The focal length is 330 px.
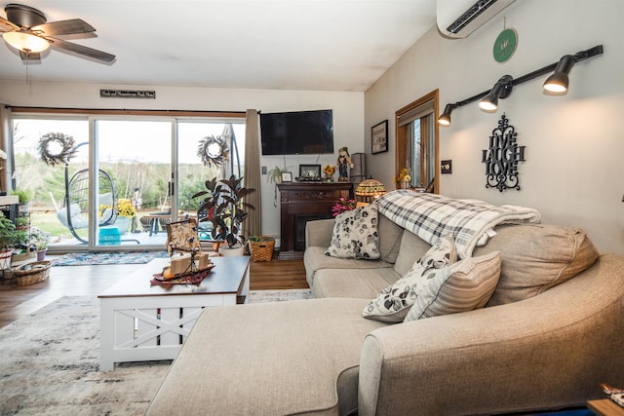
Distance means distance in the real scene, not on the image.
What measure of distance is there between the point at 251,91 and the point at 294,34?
2.10 m

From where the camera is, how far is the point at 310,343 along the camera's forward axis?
4.15ft

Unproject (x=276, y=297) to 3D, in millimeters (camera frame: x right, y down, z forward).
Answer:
(-327, 824, 3035)

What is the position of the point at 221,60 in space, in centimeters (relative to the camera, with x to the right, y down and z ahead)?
(-109, -178, 399)

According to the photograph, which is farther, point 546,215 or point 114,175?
point 114,175

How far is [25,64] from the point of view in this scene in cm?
416

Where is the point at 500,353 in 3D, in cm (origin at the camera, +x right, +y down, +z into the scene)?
(55, 42, 96)

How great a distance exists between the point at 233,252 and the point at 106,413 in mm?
2879

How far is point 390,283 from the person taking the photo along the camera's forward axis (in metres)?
2.12

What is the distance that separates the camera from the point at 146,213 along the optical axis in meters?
5.27

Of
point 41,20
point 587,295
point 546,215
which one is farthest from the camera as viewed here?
point 41,20

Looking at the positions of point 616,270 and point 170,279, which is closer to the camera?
point 616,270

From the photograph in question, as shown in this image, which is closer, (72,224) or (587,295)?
(587,295)

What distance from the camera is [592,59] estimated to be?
5.04 feet

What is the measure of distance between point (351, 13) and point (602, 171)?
2.24 meters

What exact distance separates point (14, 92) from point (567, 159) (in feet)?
21.7

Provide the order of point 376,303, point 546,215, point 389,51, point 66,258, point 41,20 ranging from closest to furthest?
point 376,303
point 546,215
point 41,20
point 389,51
point 66,258

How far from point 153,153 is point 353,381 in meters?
5.06

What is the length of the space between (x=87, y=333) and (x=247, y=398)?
198cm

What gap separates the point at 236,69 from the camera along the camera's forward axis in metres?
4.30

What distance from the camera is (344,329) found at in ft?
4.50

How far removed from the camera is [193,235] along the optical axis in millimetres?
3611

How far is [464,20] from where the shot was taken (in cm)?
220
